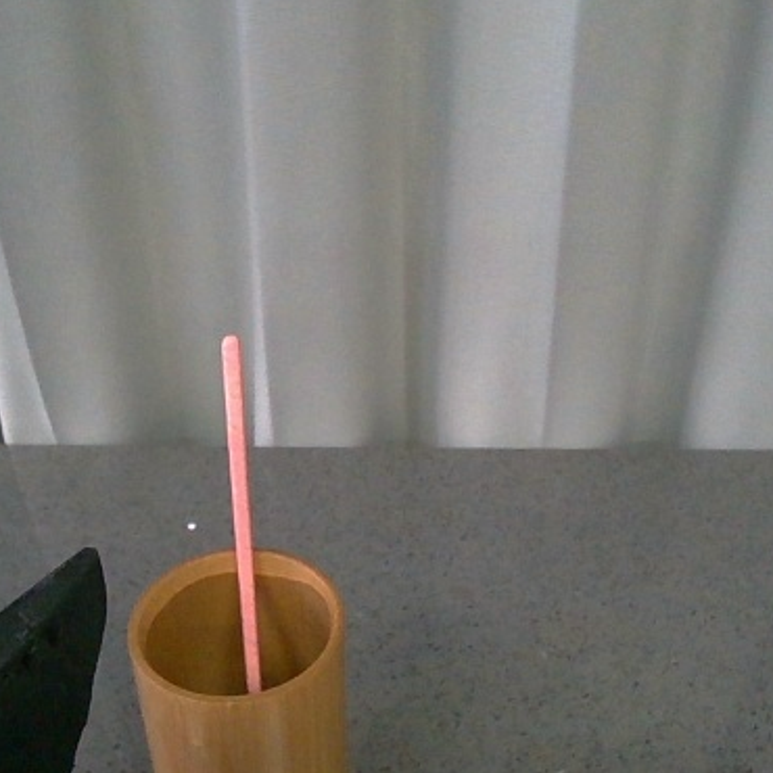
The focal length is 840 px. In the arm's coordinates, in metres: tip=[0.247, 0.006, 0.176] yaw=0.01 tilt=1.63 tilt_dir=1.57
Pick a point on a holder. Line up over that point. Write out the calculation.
Holder: at (241, 732)
Where the gripper would land: below the picture
Error right in the picture ≈ -0.055 m
Error up in the picture ≈ 0.125 m
Picture right, in the arm's axes = (cos(yaw), sin(yaw)) = (cos(0.01), sin(0.01)) = (1.000, 0.010)
Picture up, in the arm's axes = (-sin(yaw), cos(yaw)) = (-0.010, 1.000)
Move = error right * picture right + error up * picture up = -0.055 * (1.000, 0.010) + 0.125 * (-0.010, 1.000) = (-0.056, 0.124) m
Target = tip + move = (0.247, 0.006) + (-0.056, 0.124) = (0.191, 0.130) m
Distance to move = sqrt((-0.056)^2 + 0.124^2) = 0.136 m
Lined up already (within 0.02 m)? 0.136 >= 0.02, so no
